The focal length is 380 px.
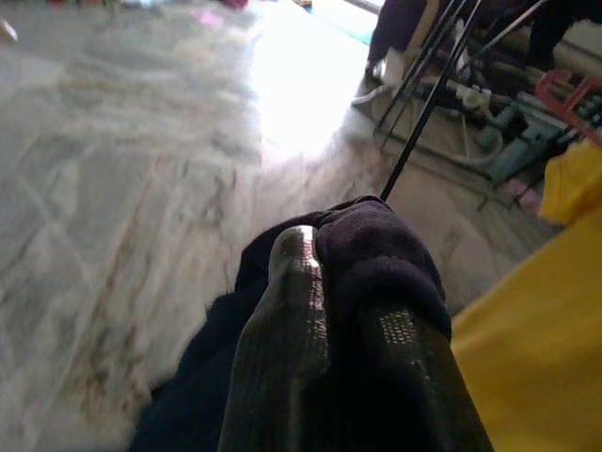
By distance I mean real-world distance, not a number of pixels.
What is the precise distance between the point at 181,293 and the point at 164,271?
0.219 feet

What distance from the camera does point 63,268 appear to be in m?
0.794

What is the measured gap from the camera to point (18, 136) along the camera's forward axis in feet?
3.184

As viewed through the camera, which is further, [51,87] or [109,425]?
[51,87]

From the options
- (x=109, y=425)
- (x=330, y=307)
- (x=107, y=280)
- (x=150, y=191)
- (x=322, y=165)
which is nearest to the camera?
(x=330, y=307)

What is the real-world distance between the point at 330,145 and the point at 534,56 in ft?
2.182

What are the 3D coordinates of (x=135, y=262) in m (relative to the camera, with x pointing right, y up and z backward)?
(-0.380, -0.084, -0.854)

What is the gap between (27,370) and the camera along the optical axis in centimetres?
65.9

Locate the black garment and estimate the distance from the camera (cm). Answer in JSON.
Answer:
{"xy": [376, 273], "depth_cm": 6.4}

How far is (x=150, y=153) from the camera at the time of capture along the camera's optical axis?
3.545 feet

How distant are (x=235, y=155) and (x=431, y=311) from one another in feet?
3.852

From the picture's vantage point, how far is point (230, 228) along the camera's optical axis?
1000 millimetres

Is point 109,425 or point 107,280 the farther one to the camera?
point 107,280

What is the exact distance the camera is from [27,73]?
1.126m

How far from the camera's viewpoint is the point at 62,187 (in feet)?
3.005

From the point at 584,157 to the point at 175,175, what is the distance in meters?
0.925

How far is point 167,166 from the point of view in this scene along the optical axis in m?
1.070

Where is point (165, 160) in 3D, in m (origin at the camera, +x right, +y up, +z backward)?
(-0.397, 0.182, -1.079)
